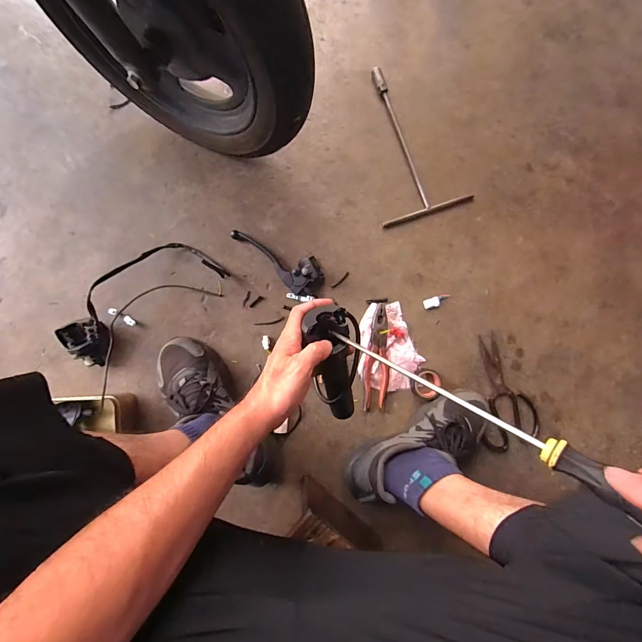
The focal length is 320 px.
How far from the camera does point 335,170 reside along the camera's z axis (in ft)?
2.092

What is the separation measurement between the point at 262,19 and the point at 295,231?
0.314 meters

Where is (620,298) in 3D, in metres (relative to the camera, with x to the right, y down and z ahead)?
(0.633, -0.047, 0.683)

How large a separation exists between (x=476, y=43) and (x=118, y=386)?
99.5 cm

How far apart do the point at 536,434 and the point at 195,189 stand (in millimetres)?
819

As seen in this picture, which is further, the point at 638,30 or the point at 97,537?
the point at 638,30

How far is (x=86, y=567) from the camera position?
21.9 centimetres

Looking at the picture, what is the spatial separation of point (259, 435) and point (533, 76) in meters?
0.893

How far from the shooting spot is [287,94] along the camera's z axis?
1.342ft

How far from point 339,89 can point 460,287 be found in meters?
0.468

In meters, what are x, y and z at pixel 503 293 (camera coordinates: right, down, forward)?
(0.366, -0.055, 0.648)

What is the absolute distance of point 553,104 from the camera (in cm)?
69.1

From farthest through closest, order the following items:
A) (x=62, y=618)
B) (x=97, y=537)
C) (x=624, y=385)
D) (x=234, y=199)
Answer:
1. (x=624, y=385)
2. (x=234, y=199)
3. (x=97, y=537)
4. (x=62, y=618)

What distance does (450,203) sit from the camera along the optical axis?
647mm

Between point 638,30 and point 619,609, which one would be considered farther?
point 638,30

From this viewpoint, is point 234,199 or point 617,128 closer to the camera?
point 234,199

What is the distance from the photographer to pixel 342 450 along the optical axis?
1.963 feet

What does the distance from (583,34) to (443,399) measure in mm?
891

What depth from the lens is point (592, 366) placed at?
0.668 m

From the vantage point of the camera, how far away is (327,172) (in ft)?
2.086

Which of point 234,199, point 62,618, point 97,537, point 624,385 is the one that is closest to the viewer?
point 62,618

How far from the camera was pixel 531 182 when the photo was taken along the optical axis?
0.678m

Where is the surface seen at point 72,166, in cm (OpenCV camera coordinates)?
(-46.2, -28.7, 59.9)
